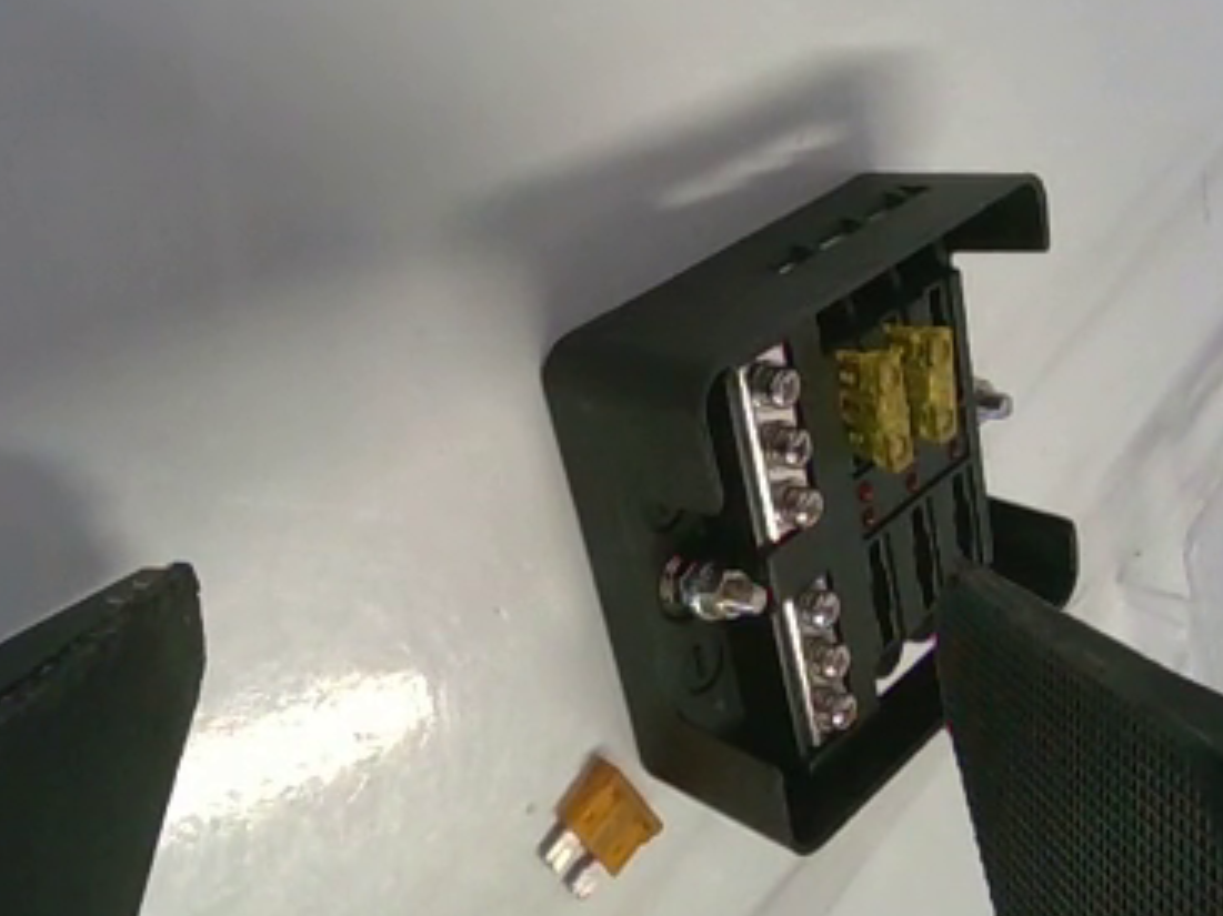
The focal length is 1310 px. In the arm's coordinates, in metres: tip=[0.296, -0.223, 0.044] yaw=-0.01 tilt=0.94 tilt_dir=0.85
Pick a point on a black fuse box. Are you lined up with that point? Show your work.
Black fuse box: pixel (771, 418)
Spot straight below the gripper: (342, 515)
Gap right in the picture ~ 0.060 m
Gap up in the picture ~ 0.009 m
Picture right, in the arm's axes = (cos(yaw), sin(yaw)) = (cos(-0.01), sin(-0.01)) = (1.000, -0.010)
Picture up, in the arm's axes = (-sin(yaw), cos(yaw)) = (0.010, 1.000)
Move = gap right * picture right + gap up * picture up = 0.060 * (1.000, -0.010) + 0.009 * (0.010, 1.000) = (0.060, 0.008) m
Target = tip + move = (0.296, -0.223) + (0.060, 0.008) = (0.356, -0.215) m
Distance to move = sqrt(0.060**2 + 0.008**2) = 0.061 m
Lined up (within 0.02 m)? 0.061 >= 0.02, so no
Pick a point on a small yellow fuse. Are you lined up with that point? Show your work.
Small yellow fuse: pixel (608, 821)
Spot straight below the gripper: (342, 515)
Gap right in the picture ~ 0.046 m
Gap up in the picture ~ -0.062 m
Picture right, in the arm's axes = (cos(yaw), sin(yaw)) = (cos(-0.01), sin(-0.01)) = (1.000, -0.010)
Picture up, in the arm's axes = (-sin(yaw), cos(yaw)) = (0.010, 1.000)
Move = gap right * picture right + gap up * picture up = 0.046 * (1.000, -0.010) + (-0.062) * (0.010, 1.000) = (0.045, -0.062) m
Target = tip + move = (0.296, -0.223) + (0.045, -0.062) = (0.341, -0.285) m
Distance to move = sqrt(0.045**2 + (-0.062)**2) = 0.077 m
Lined up (within 0.02 m)? 0.077 >= 0.02, so no
